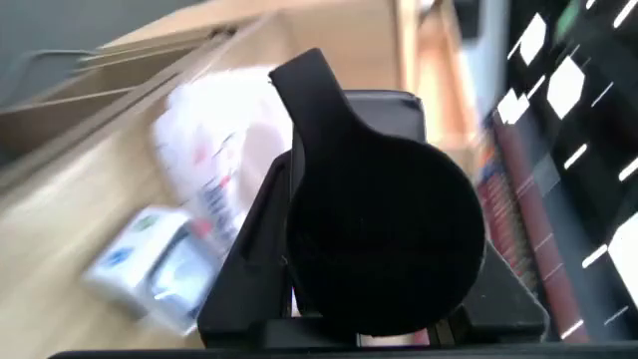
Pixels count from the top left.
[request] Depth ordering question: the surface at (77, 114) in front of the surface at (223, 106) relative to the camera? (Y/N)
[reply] N
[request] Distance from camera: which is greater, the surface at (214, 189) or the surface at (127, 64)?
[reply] surface at (127, 64)
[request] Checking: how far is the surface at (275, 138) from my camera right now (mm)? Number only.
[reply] 441
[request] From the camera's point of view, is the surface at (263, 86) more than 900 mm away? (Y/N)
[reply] N
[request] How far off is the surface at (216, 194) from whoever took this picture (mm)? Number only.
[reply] 366
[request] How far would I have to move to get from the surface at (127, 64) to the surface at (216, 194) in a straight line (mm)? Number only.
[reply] 664
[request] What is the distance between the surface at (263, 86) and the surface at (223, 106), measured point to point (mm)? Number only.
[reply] 56
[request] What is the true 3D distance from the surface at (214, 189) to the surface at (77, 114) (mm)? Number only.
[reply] 448
